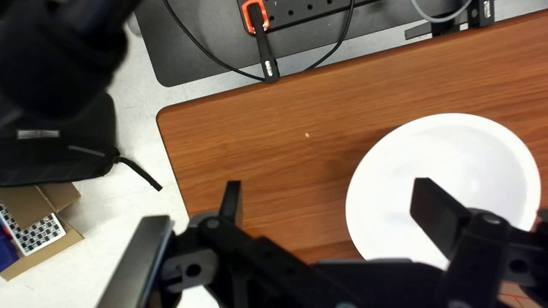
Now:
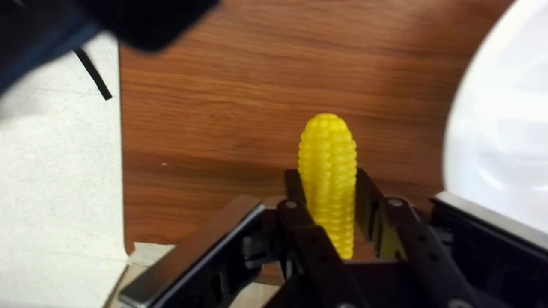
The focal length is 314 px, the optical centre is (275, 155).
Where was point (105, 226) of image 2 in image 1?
hidden
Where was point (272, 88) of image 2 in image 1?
[272, 217]
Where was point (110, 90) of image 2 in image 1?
[160, 183]
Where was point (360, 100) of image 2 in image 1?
[318, 209]
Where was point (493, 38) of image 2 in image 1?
[354, 193]
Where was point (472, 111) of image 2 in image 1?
[359, 221]
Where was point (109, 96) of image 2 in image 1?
[160, 187]
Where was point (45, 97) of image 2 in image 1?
[114, 203]
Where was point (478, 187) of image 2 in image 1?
[390, 240]
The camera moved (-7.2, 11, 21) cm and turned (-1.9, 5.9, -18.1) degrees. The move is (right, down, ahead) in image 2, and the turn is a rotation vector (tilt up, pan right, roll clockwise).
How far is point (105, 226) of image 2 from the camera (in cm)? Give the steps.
In image 1: hidden, so can't triangulate
Estimated depth ≈ 116.0 cm
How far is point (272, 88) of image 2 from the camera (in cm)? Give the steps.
In image 1: (272, 217)
Lens distortion: small
Without the rotation = (272, 217) rotated by (1.9, -5.9, 18.1) degrees = (223, 198)
Disparity in y = 198 - 88 = 110 px
Pixels from centre = 198 - 155 = 43 px
Depth = (focal length · move down - pixels from centre · move ahead) / disparity = (314 · 11 - 43 · 21) / 110 = (3454 - 903) / 110 = 2551 / 110 = 23.2 cm
